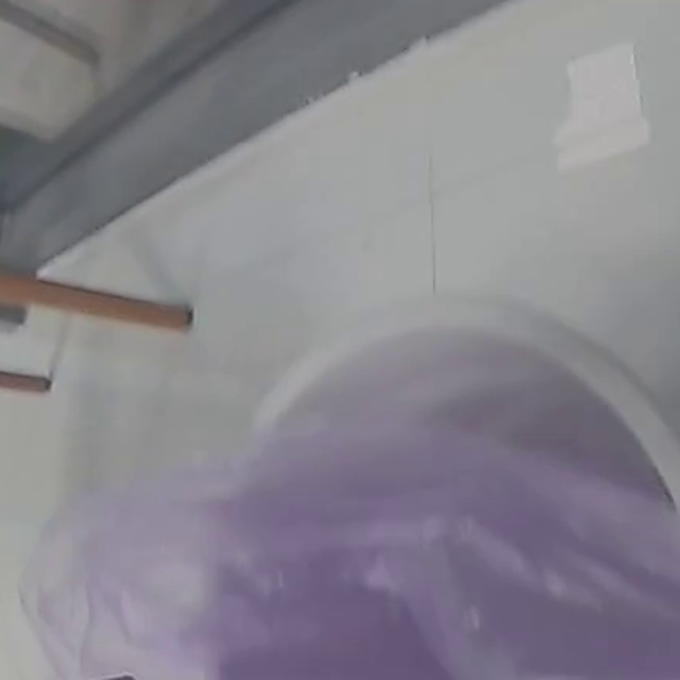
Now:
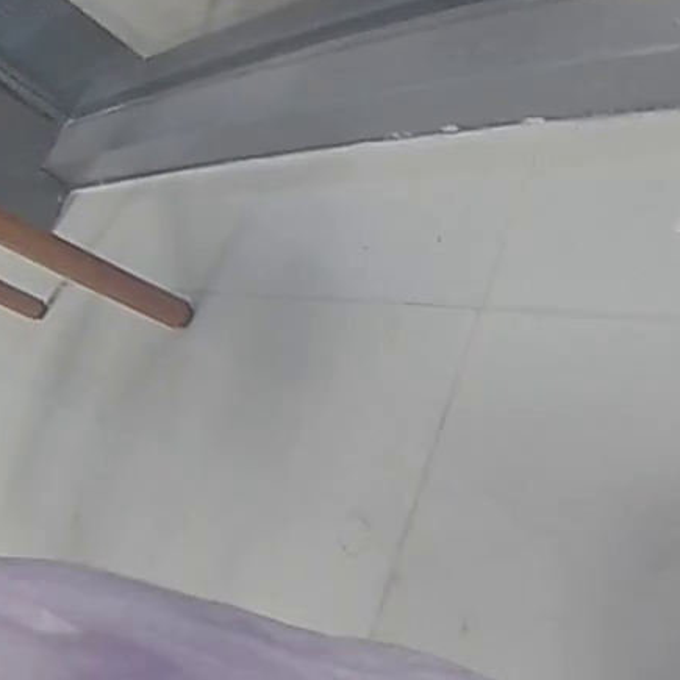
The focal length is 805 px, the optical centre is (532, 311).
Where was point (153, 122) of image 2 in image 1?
[86, 184]
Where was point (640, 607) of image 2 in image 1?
[635, 339]
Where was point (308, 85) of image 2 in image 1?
[220, 93]
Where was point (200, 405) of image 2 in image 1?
[228, 383]
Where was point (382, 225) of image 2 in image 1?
[326, 176]
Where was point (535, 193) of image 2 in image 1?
[441, 98]
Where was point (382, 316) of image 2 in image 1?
[355, 240]
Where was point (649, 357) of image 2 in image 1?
[572, 171]
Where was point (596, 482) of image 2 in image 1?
[569, 272]
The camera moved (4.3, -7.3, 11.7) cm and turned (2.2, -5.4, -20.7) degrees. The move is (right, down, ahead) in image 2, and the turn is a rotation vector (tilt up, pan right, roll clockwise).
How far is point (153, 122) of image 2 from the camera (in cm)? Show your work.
Match in image 1: (86, 184)
Lens distortion: too large to triangulate
Depth ≈ 80.1 cm
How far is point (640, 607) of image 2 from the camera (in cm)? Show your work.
Match in image 1: (635, 339)
Lens distortion: too large to triangulate
Depth ≈ 35.9 cm
